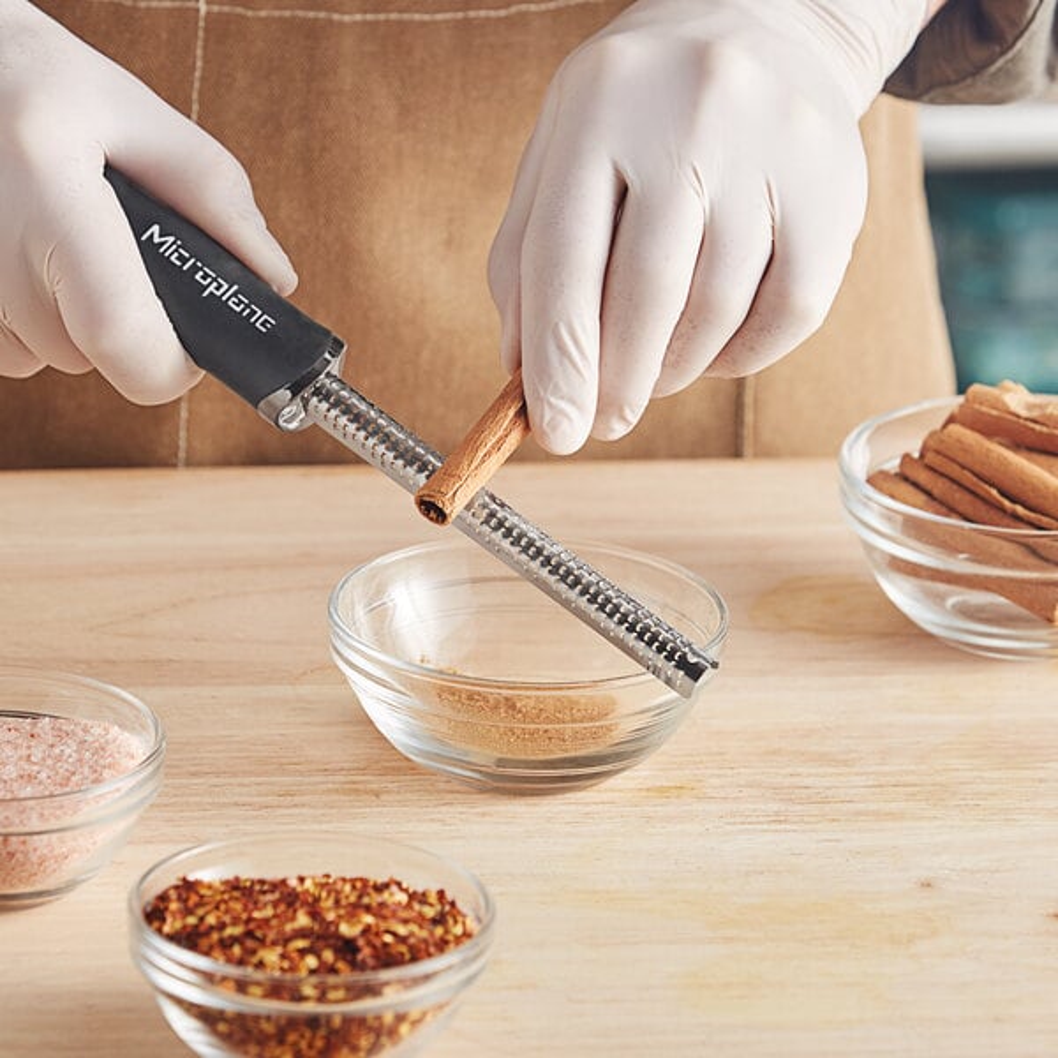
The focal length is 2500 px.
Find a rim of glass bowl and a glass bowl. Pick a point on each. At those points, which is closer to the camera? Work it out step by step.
Rim of glass bowl: at (522, 685), depth ≈ 61.2 cm
Glass bowl: at (510, 663), depth ≈ 70.0 cm
Comparison: 61.2 < 70.0
Answer: rim of glass bowl
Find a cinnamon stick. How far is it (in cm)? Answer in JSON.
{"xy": [476, 455], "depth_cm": 63.1}
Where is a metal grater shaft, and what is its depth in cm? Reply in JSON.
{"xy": [510, 538], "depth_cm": 64.8}
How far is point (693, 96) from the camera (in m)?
0.688
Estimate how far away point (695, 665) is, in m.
0.634
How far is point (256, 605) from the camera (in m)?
0.747
